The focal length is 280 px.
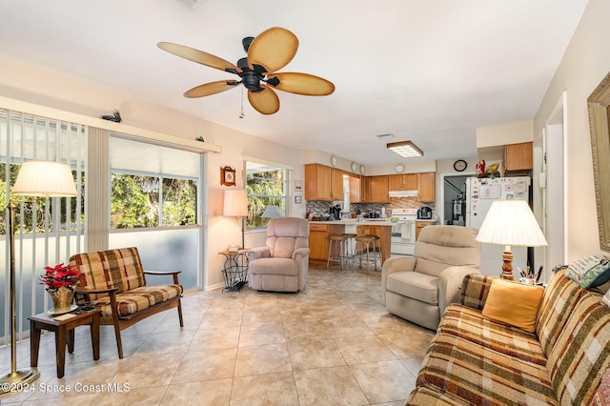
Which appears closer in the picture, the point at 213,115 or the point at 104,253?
the point at 104,253

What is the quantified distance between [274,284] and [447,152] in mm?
4892

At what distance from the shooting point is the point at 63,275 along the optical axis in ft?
6.76

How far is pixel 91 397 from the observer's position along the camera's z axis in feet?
5.77

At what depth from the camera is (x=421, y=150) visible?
598cm

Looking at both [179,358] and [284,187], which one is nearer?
[179,358]

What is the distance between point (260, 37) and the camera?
1449mm

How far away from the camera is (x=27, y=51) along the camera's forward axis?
231cm

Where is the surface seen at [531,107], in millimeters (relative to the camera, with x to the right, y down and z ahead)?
(2830, -1198, 3496)

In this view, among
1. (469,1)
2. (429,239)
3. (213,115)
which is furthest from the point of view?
(213,115)

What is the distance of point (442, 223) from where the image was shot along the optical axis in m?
7.29

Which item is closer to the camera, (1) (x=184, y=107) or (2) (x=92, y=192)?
(2) (x=92, y=192)

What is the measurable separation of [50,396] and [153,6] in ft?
8.42

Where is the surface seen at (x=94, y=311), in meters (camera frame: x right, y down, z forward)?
(-1.62, 0.83, 2.16)

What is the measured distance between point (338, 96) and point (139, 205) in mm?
2749

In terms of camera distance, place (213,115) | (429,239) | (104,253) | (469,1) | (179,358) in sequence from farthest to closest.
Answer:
1. (213,115)
2. (429,239)
3. (104,253)
4. (179,358)
5. (469,1)

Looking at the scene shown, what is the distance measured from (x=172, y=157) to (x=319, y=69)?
242 cm

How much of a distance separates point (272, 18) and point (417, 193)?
255 inches

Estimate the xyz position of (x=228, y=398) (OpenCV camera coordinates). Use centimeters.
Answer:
(-48, 122, 175)

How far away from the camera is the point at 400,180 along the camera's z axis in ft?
25.3

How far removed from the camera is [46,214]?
2617 mm

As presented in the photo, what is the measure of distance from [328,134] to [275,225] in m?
1.79

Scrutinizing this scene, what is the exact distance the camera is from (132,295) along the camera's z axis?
242cm
